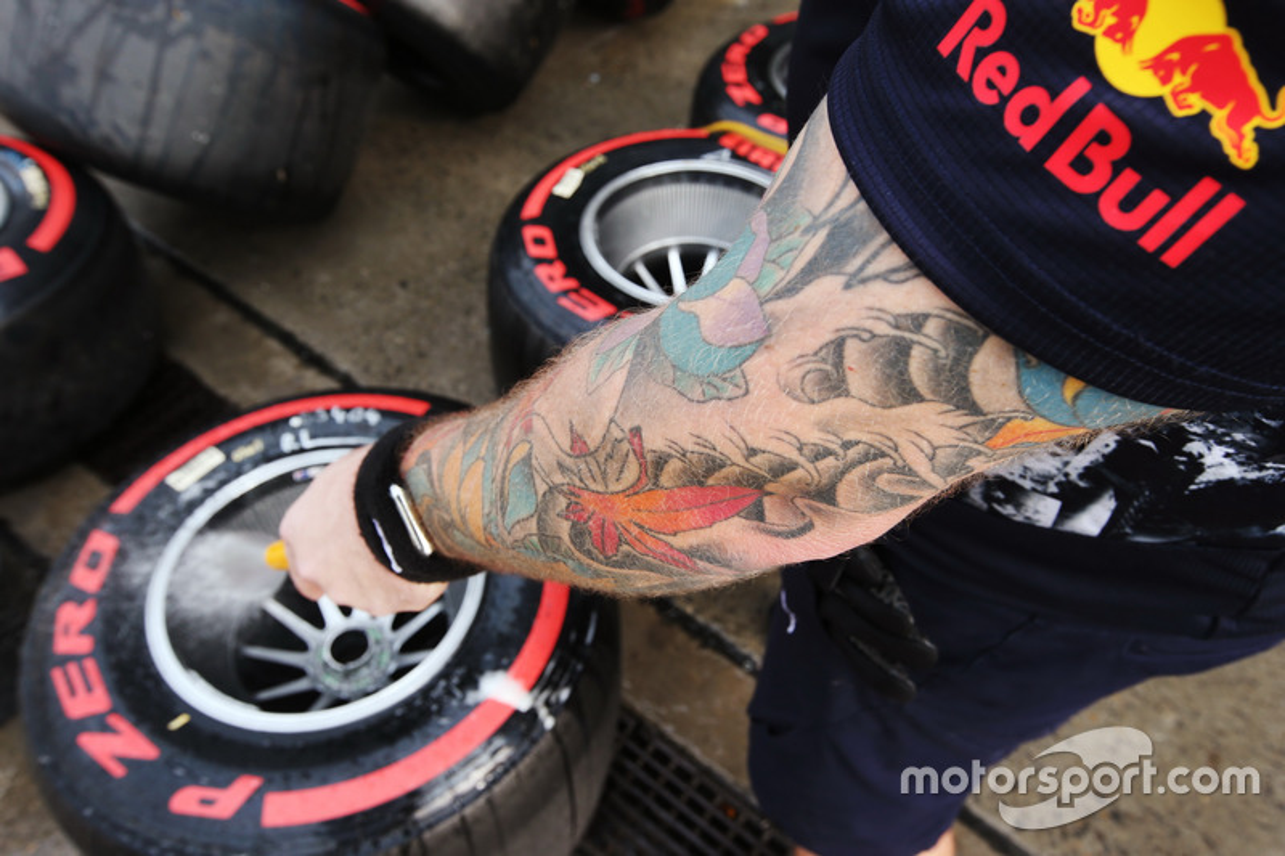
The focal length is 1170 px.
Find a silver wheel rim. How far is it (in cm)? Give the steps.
Pixel: (309, 638)
Edge pixels: (151, 577), (431, 676)
Span in the image = √((431 − 151)² + (676 − 577)²) = 297 px
Physical span ≈ 33.3 cm
Distance from the camera = focal length × physical span / span in the image = 1170 × 33.3 / 297 = 131.2 cm
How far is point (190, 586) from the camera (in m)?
1.280
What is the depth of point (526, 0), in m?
1.886
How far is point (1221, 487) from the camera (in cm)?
82.5
